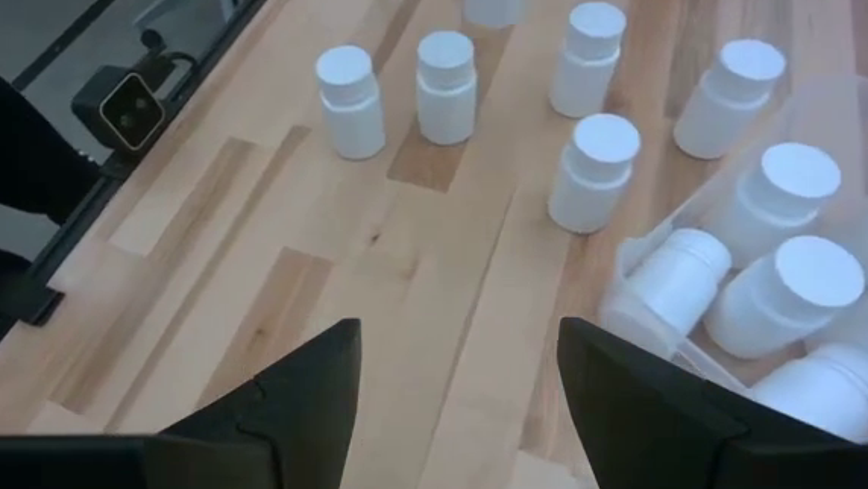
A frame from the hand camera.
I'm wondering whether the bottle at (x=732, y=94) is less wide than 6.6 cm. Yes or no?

yes

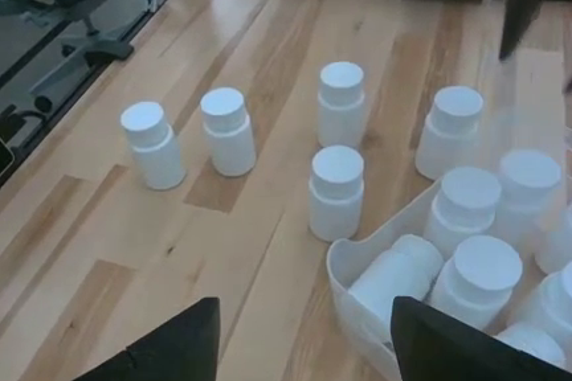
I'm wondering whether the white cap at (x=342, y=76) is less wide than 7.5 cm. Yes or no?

yes

